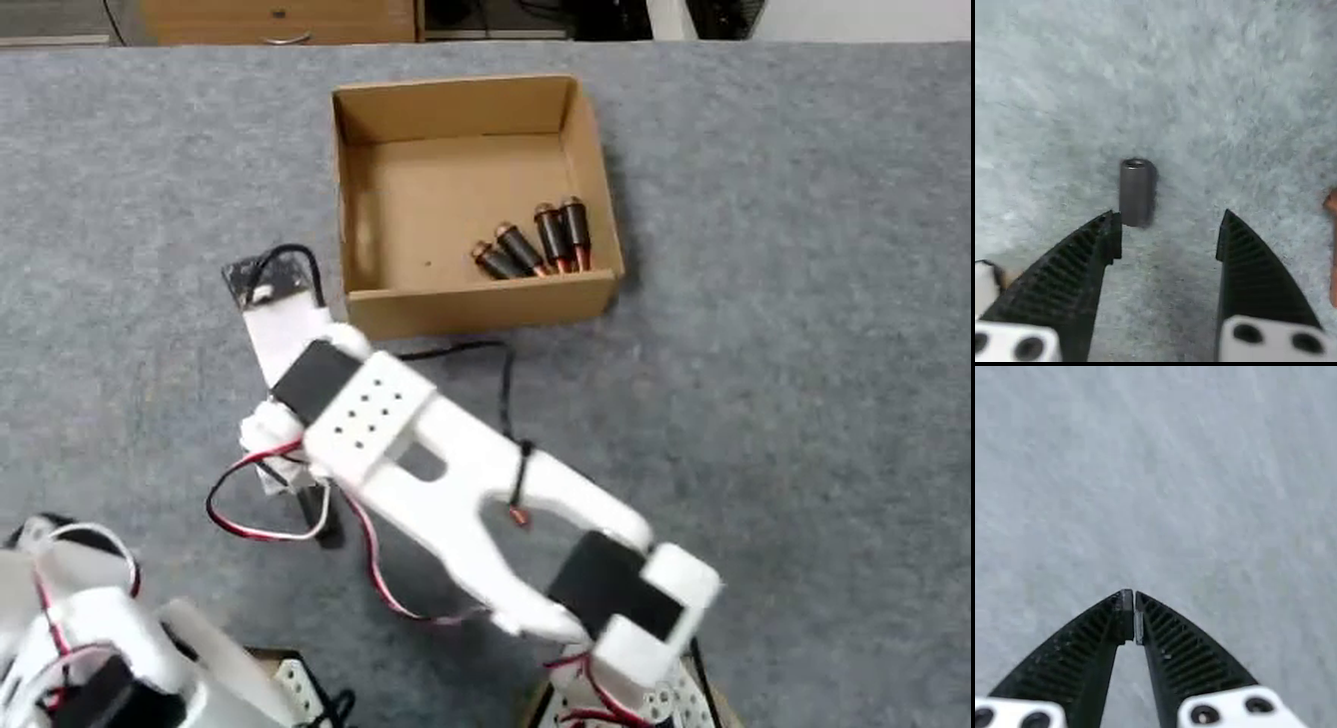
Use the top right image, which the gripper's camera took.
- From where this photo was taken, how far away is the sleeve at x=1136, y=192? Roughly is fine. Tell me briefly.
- The camera is 17 centimeters from the sleeve at x=1136, y=192.
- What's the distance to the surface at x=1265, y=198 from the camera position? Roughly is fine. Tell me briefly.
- The surface at x=1265, y=198 sits about 18 centimeters away.
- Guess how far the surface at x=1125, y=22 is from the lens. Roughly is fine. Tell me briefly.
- Around 15 centimeters.
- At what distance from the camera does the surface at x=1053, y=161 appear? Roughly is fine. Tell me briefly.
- Approximately 18 centimeters.
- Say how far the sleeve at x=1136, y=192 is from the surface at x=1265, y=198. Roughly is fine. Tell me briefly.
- My estimate is 7 centimeters.
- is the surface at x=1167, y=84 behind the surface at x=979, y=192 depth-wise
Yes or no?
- no
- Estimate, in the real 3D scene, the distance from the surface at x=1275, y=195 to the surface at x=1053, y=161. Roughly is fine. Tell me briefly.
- 12 centimeters
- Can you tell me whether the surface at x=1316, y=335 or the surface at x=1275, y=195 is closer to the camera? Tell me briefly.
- The surface at x=1316, y=335 is the nearer one.
